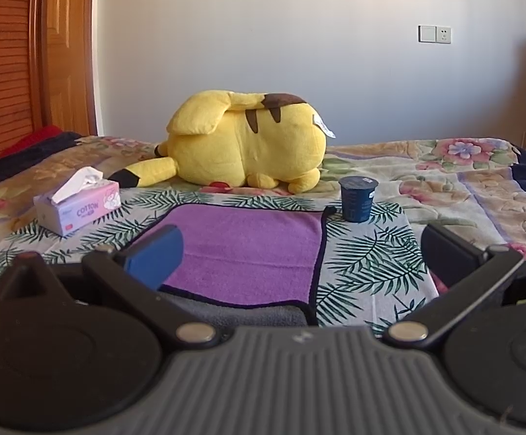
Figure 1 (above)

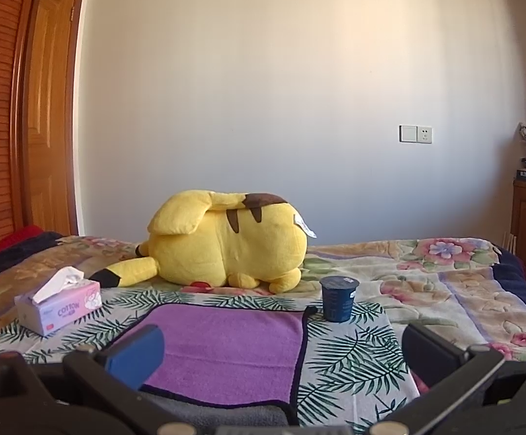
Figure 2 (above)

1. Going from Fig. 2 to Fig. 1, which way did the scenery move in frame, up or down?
up
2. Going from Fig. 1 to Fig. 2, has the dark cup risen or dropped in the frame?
dropped
